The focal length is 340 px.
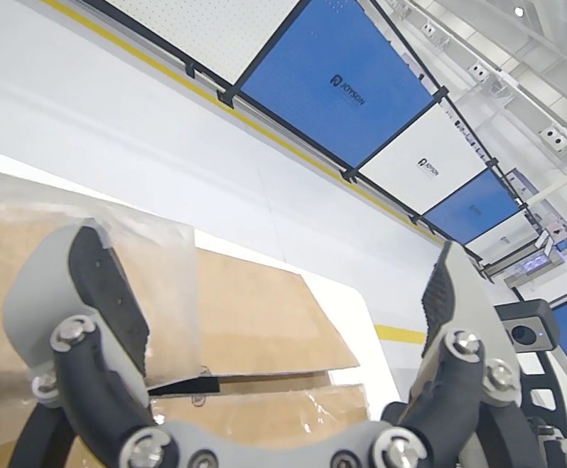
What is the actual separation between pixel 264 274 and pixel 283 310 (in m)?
0.039

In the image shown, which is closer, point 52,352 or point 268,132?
point 52,352

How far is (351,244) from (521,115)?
4.856m

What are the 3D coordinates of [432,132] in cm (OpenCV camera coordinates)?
(140.2, -95.6, 321.1)

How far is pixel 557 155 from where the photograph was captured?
516.0 centimetres

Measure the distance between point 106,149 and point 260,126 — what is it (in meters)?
1.454

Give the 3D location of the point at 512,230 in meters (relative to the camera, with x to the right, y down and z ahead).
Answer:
(3.122, -0.053, 4.654)

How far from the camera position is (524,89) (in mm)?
5323

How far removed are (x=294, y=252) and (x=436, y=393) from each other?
1863mm

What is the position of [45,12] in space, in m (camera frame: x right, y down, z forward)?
(-1.243, -1.153, 1.632)

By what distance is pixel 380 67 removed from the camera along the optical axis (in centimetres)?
259.6

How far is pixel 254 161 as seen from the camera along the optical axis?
2.245m

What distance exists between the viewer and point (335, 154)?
316.3 centimetres

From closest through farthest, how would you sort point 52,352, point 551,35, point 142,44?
point 52,352 < point 142,44 < point 551,35

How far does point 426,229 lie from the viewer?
4.376 meters

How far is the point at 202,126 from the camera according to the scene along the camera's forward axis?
205.3cm

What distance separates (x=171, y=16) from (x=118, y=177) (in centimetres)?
128.3

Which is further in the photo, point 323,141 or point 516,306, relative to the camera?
point 323,141

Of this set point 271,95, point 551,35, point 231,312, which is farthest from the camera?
point 551,35

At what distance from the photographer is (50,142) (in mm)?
1215

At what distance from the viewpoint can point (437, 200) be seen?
3997 mm

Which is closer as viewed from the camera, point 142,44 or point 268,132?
point 142,44

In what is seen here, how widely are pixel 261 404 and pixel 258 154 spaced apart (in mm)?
2216
